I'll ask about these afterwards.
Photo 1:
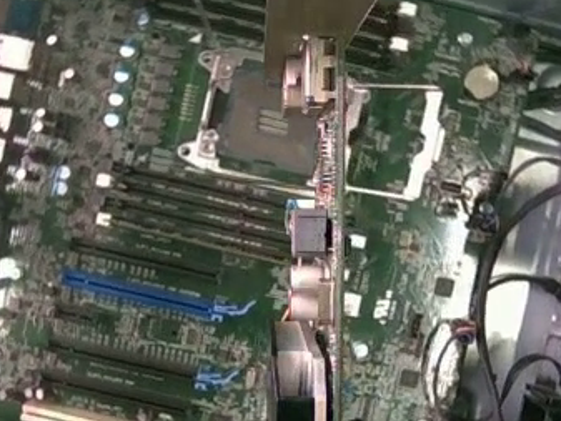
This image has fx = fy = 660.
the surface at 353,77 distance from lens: 39.1cm
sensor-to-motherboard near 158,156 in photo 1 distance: 38.8cm
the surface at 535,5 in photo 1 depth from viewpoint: 36.9cm
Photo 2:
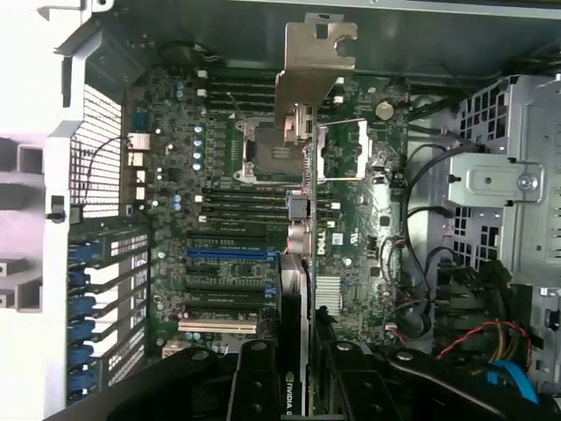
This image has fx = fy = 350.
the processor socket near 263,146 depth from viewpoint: 38.5cm
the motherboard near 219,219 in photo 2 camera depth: 38.3cm
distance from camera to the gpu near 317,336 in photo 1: 14.7cm
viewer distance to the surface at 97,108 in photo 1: 38.8cm
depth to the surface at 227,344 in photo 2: 39.3cm
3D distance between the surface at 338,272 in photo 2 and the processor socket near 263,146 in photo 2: 16.6cm
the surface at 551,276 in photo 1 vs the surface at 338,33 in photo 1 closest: the surface at 338,33 in photo 1
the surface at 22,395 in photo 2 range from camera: 41.1cm
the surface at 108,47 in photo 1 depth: 38.9cm
